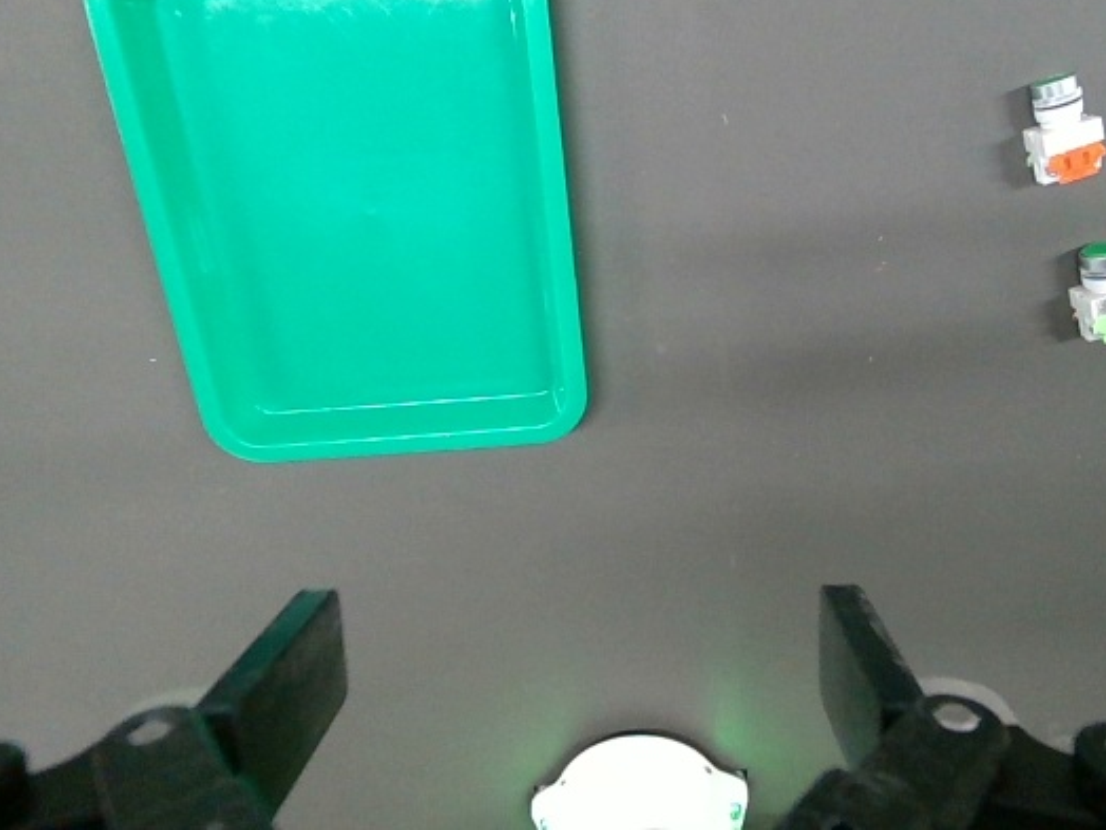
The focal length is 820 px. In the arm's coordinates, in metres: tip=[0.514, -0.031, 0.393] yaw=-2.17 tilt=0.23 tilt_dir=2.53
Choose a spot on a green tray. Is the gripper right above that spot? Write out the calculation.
Green tray: pixel (336, 102)
Spot straight below the gripper: (619, 238)
Error right in the image: about -0.174 m
Error up in the image: about 0.091 m
Image right, in the arm's axes = (cos(yaw), sin(yaw)) = (cos(-2.17), sin(-2.17)) = (-0.564, -0.826)
Image up, in the arm's axes = (-sin(yaw), cos(yaw)) = (0.826, -0.564)
Move = error right * image right + error up * image up = -0.174 * (-0.564, -0.826) + 0.091 * (0.826, -0.564) = (0.173, 0.092) m
New position = tip + move = (0.514, -0.031) + (0.173, 0.092) = (0.687, 0.061) m
Distance to move = sqrt(0.173^2 + 0.092^2) = 0.196 m
Lined up (within 0.02 m)? 0.196 >= 0.02, so no
